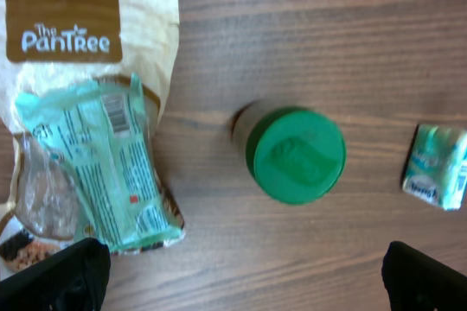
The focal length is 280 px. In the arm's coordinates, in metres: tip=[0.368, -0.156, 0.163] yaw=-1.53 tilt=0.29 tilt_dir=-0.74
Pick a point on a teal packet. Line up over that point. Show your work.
Teal packet: at (445, 146)
Going straight down, the gripper lands at: (201, 146)
Offset right in the picture ≈ 0.226 m
Offset up in the picture ≈ 0.002 m
Picture right, in the arm's axes = (cos(yaw), sin(yaw)) = (cos(-1.53), sin(-1.53)) = (0.041, -0.999)
Picture up, in the arm's axes = (-sin(yaw), cos(yaw)) = (0.999, 0.041)
Move = offset right × picture right + offset up × picture up = 0.226 × (0.041, -0.999) + 0.002 × (0.999, 0.041) = (0.011, -0.226) m
Target = tip + move = (0.368, -0.156) + (0.011, -0.226) = (0.379, -0.382) m
Distance to move = √(0.011² + (-0.226)²) = 0.226 m
Lined up before the move (within 0.02 m)? 0.226 ≥ 0.02, so no
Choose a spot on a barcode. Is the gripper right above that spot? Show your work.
Barcode: at (113, 100)
Going straight down, the gripper lands at: (201, 146)
Offset right in the picture ≈ -0.060 m
Offset up in the picture ≈ 0.045 m
Picture right, in the arm's axes = (cos(yaw), sin(yaw)) = (cos(-1.53), sin(-1.53)) = (0.041, -0.999)
Picture up, in the arm's axes = (-sin(yaw), cos(yaw)) = (0.999, 0.041)
Move = offset right × picture right + offset up × picture up = -0.060 × (0.041, -0.999) + 0.045 × (0.999, 0.041) = (0.042, 0.062) m
Target = tip + move = (0.368, -0.156) + (0.042, 0.062) = (0.410, -0.094) m
Distance to move = √(0.042² + 0.062²) = 0.075 m
Lined up (within 0.02 m)? 0.075 ≥ 0.02, so no
